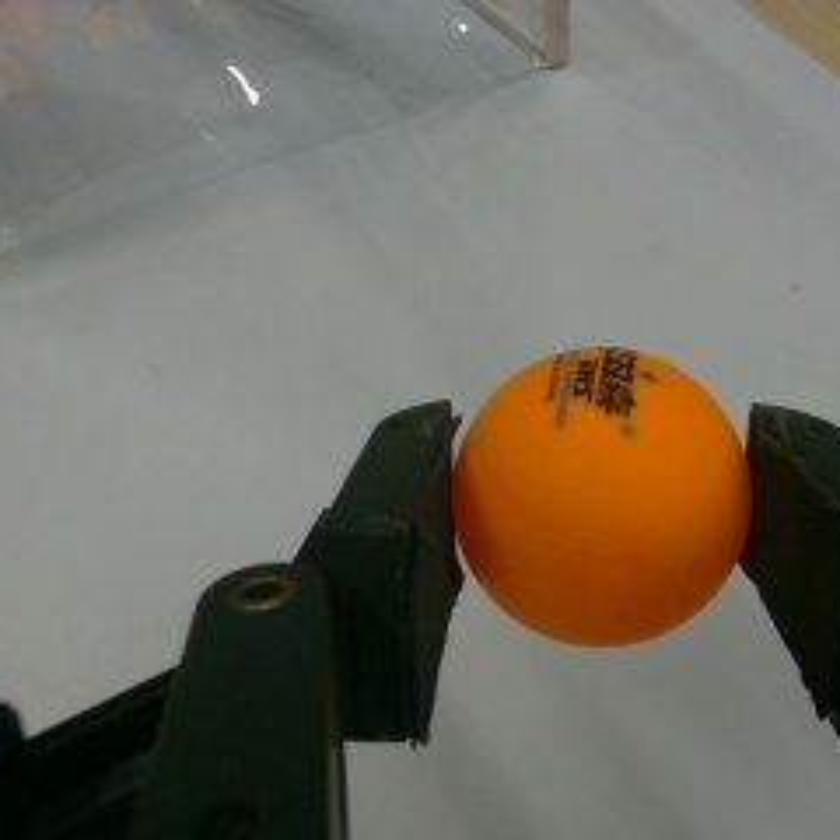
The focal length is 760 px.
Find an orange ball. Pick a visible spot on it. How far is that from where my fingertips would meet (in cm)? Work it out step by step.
Where the fingertips would meet: pixel (597, 463), depth: about 11.2 cm
Orange ball: pixel (603, 474), depth: about 7.7 cm
Ahead = object depth - fingertip depth = 7.7 - 11.2 = -3.5 cm
Right of the fingertips: about -0.2 cm
Down from the fingertips: about -0.1 cm
Distance = sqrt(ahead^2 + right^2 + down^2) = sqrt((-3.5)^2 + (-0.2)^2 + (-0.1)^2) = 3.5 cm
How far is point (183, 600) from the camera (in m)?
0.178
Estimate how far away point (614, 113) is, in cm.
29.4
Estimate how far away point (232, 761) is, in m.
0.050
